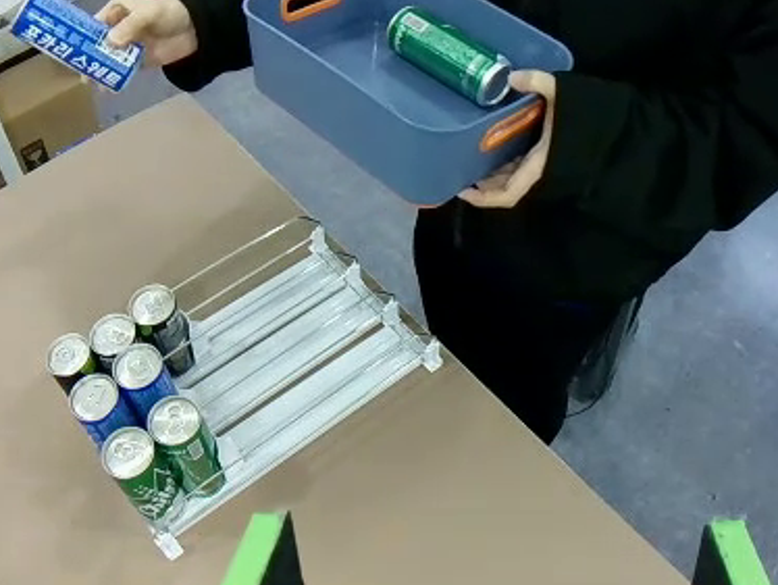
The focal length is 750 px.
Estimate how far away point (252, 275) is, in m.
0.921
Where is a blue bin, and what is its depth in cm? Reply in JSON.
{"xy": [400, 130], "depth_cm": 57.4}
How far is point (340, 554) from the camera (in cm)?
73.2
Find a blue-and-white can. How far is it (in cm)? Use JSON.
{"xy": [55, 26], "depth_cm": 61.7}
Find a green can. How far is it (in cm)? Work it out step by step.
Location: (429, 42)
Endpoints: (436, 77), (463, 32)
Apparent size = √((463 - 436)² + (77 - 32)²) = 52 px
Actual size ≈ 5.1 cm
Distance = focal length × actual size / apparent size = 750 × 5.1 / 52 = 73.6 cm
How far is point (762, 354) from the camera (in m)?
2.019
